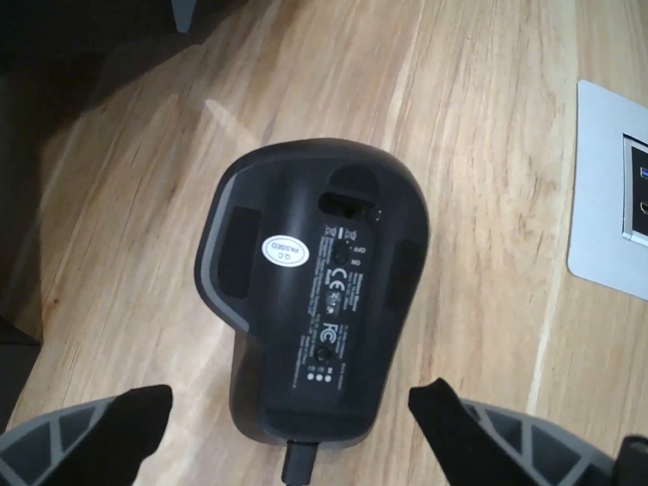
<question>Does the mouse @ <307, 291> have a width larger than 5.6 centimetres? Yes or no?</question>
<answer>yes</answer>
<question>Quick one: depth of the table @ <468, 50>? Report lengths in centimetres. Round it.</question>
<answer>About 19 centimetres.</answer>
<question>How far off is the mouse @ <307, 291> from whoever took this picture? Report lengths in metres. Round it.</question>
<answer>Looks like 0.13 metres.</answer>
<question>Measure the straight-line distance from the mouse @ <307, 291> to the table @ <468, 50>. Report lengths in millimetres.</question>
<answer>Around 176 millimetres.</answer>
